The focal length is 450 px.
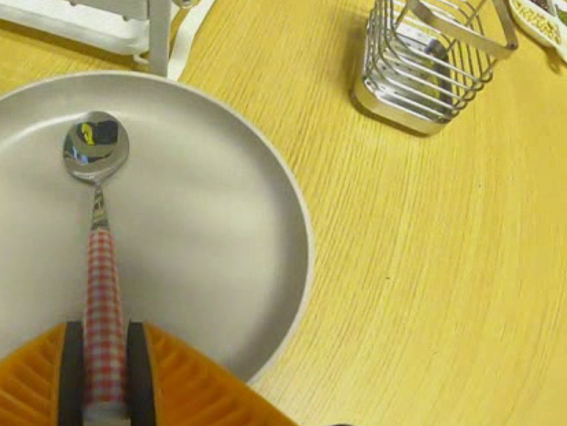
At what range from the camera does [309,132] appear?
10.74 inches

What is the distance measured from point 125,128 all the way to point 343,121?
13.7cm

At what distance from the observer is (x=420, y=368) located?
0.735 feet

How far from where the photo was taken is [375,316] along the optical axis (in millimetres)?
230

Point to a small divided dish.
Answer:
[555, 22]

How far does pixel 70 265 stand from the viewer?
7.87 inches

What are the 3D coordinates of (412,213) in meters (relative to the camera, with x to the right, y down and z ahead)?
(0.079, 0.003, 0.264)

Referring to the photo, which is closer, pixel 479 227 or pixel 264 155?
pixel 264 155

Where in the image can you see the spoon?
(99, 219)

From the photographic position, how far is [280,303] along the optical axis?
210 mm

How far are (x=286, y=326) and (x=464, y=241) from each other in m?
0.136

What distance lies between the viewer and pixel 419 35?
0.330m

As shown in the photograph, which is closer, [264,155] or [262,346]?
[262,346]

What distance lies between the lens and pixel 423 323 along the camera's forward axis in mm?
235

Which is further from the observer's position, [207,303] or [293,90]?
[293,90]

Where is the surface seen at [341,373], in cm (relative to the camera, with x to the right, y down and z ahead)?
(3.5, 9.0, 21.3)

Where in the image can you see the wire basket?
(435,47)

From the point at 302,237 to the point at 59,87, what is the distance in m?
0.159

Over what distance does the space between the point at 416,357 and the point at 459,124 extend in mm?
183

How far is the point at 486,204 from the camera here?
28.4 centimetres
